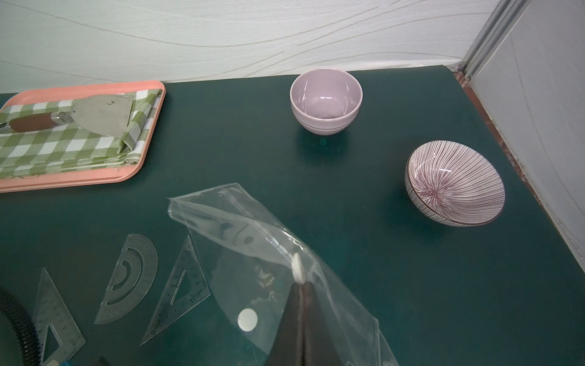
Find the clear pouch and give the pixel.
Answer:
(253,247)

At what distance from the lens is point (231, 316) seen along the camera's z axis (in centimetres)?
24.6

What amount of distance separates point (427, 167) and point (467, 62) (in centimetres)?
32.5

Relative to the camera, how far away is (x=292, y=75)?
0.460 m

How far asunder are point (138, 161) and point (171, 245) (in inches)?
6.18

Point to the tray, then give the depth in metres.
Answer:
(148,139), 0.365 metres

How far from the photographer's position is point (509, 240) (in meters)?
0.281

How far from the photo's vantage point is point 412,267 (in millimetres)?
269

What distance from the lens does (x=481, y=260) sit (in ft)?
0.889

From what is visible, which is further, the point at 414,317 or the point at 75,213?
the point at 75,213

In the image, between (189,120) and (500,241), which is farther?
(189,120)

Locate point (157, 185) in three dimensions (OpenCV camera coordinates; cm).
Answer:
(-23.2, 1.1, 33.4)

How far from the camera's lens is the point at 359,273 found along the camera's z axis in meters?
0.267

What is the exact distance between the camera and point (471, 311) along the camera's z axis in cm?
24.4

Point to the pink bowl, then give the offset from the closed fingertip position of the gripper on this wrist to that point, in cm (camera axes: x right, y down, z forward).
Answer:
(326, 101), offset (5.2, -18.6, 29.4)

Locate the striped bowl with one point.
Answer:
(456, 183)

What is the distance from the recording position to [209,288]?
26.1 centimetres

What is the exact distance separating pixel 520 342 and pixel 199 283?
381 mm

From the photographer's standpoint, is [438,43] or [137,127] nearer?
[137,127]

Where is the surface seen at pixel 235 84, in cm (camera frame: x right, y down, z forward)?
(-13.9, -19.2, 44.9)

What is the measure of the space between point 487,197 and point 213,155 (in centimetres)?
40.6
